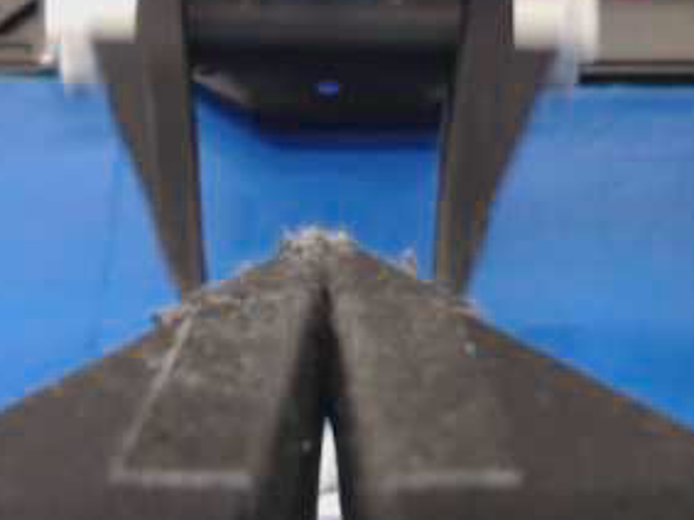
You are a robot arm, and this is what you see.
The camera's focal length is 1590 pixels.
How far does point (427, 1) lie from the point of view of this shot? Tell me briefly.
Point (427, 1) sits 349 millimetres from the camera.
Determine whether point (555, 325) is positioned at a distance of less than 400 millimetres from the camera. True or false?
false
Which one is deeper in the image, point (658, 366) or point (611, 175)? Tell me briefly.
In this photo, of point (611, 175) and point (658, 366), the more distant one is point (611, 175).
